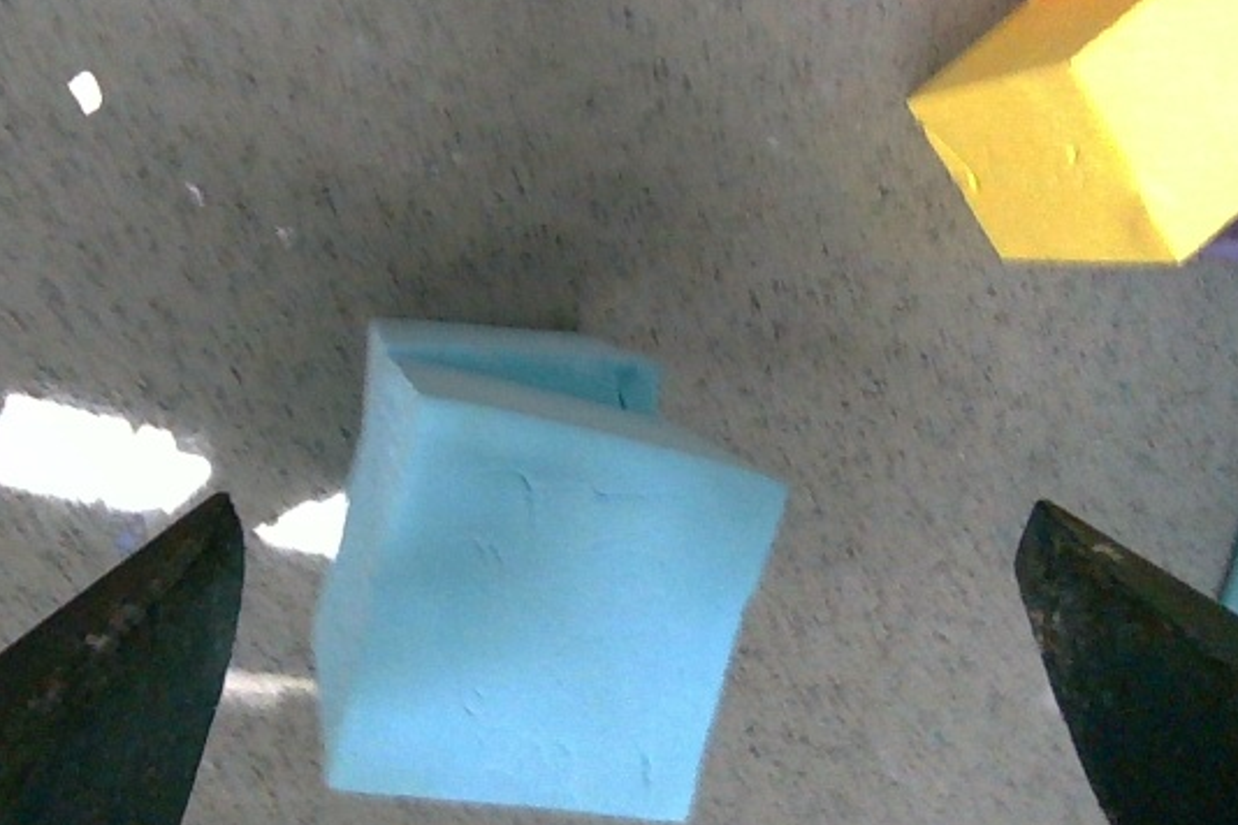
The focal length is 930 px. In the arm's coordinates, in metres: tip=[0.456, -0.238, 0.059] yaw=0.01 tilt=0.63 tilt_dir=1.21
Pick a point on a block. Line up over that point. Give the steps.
Block: pixel (1107, 128)
Going straight down, the gripper lands at: (551, 509)
Offset right in the picture: about 0.146 m
Offset up in the picture: about 0.084 m
Picture right, in the arm's axes = (cos(yaw), sin(yaw)) = (cos(0.01), sin(0.01)) = (1.000, 0.010)
Picture up, in the arm's axes = (-sin(yaw), cos(yaw)) = (-0.010, 1.000)
Move = offset right * picture right + offset up * picture up = 0.146 * (1.000, 0.010) + 0.084 * (-0.010, 1.000) = (0.145, 0.085) m
New position = tip + move = (0.456, -0.238) + (0.145, 0.085) = (0.601, -0.153) m
Distance to move = sqrt(0.145^2 + 0.085^2) = 0.168 m
Lined up to begin with (within 0.02 m)? 0.168 >= 0.02, so no
